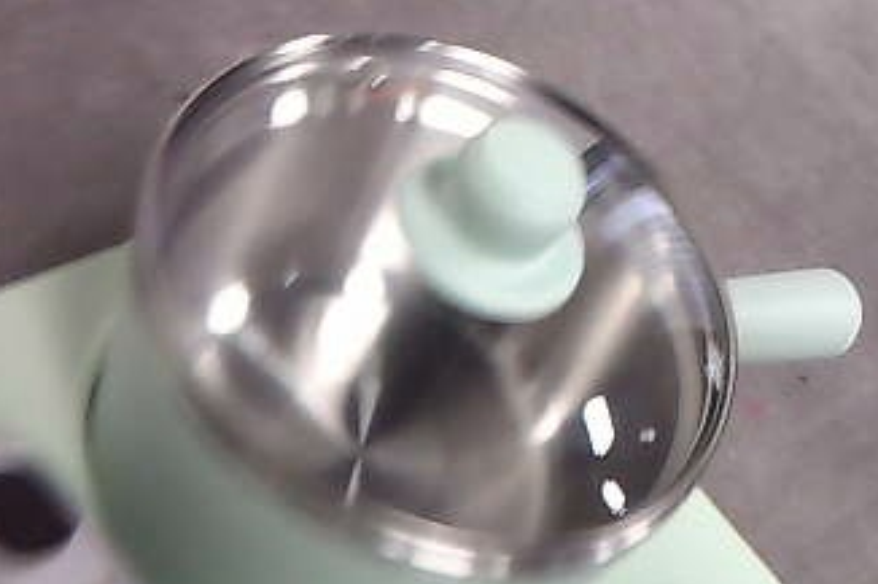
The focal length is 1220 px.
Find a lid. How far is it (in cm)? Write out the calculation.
Pixel: (429, 294)
Edges: (176, 123), (690, 483)
Span in pixels = √((690 - 176)² + (483 - 123)²) = 628 px
Actual span ≈ 15.4 cm
Depth = focal length × actual span / span in pixels = 1220 × 15.4 / 628 = 29.9 cm
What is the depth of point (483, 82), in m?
0.349
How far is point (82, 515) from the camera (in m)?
0.253
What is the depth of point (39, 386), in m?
0.339
